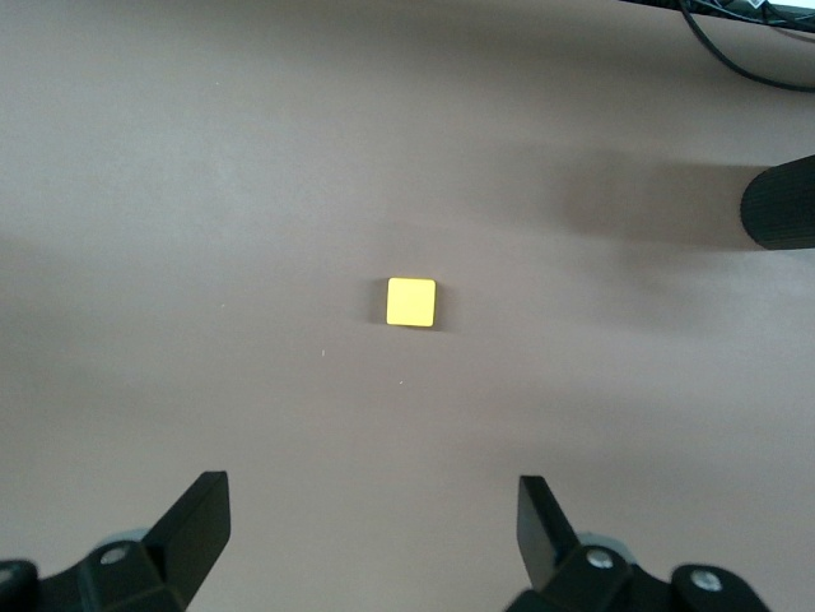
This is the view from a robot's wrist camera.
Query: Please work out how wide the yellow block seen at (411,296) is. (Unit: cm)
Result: around 5.0 centimeters
